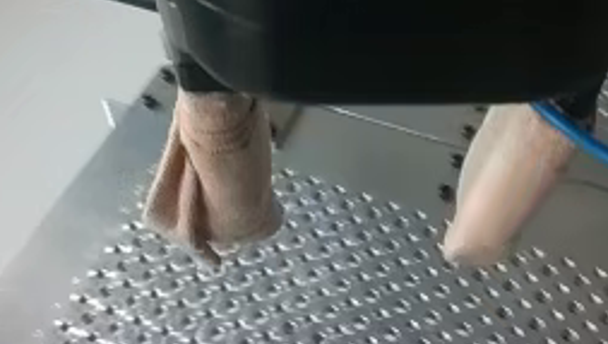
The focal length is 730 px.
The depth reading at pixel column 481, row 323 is 0.451 metres.
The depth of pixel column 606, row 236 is 0.480 metres.
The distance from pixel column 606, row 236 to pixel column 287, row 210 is 0.215 metres.
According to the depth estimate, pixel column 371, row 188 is 0.514 metres from the camera.
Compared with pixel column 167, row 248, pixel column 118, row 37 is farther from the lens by 0.168 metres.
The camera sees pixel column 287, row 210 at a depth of 0.507 metres.
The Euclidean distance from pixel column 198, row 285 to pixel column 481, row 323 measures 0.181 metres.
